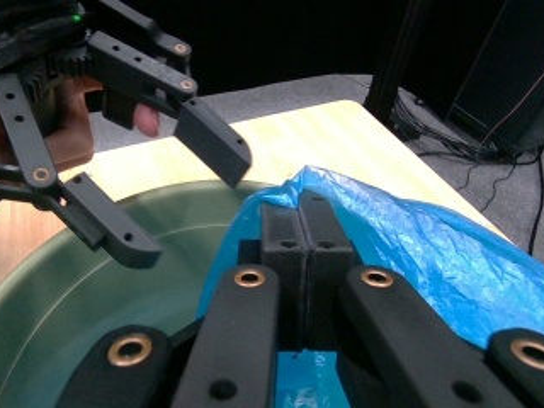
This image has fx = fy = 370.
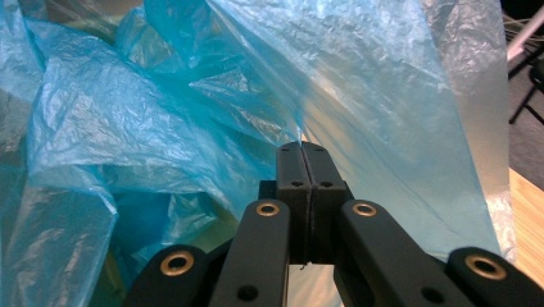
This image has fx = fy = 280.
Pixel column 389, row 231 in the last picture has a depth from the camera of 0.064 meters.
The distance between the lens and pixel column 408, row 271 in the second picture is 0.052 meters.
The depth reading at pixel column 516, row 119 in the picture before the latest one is 1.415 meters.
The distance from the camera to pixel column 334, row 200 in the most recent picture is 0.080 meters.
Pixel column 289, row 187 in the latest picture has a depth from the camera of 0.080 meters.
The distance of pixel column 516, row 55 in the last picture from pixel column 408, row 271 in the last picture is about 1.994 meters.
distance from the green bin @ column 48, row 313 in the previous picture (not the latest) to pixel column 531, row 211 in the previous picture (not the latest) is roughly 1.614 meters
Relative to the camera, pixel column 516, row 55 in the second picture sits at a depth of 1.480 meters.
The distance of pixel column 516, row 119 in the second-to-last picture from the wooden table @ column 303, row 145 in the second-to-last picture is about 1.228 meters.
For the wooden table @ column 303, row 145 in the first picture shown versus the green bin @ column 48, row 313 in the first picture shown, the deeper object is the wooden table.
